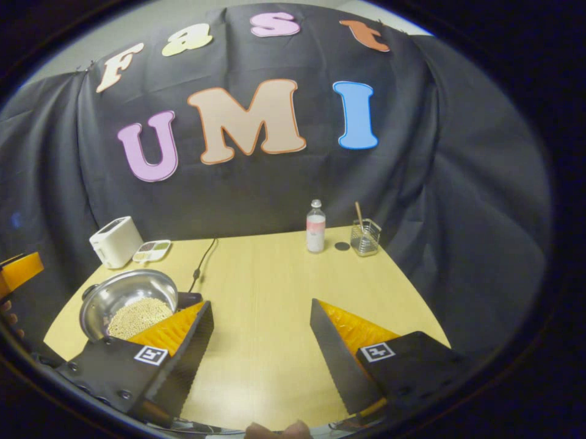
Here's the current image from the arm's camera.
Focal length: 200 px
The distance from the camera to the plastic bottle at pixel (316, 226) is sixty-three centimetres.
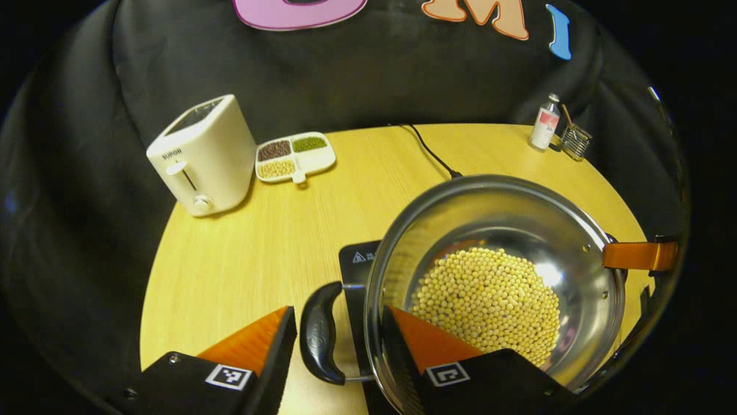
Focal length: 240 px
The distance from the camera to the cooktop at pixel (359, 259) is twenty-three centimetres.
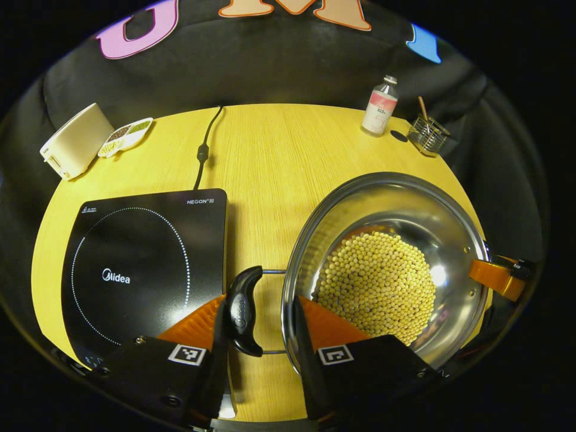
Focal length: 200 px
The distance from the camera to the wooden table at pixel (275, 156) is thirty-three centimetres.
